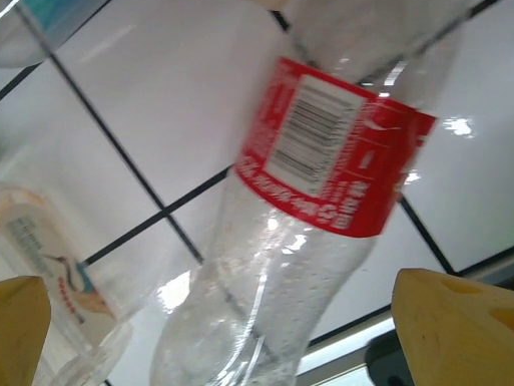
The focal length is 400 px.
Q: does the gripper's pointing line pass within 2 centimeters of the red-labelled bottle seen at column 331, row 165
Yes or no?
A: no
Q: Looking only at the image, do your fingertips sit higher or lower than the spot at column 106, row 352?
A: higher
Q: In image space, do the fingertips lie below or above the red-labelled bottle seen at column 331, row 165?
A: below
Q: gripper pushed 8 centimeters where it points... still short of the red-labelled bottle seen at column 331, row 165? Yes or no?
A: no
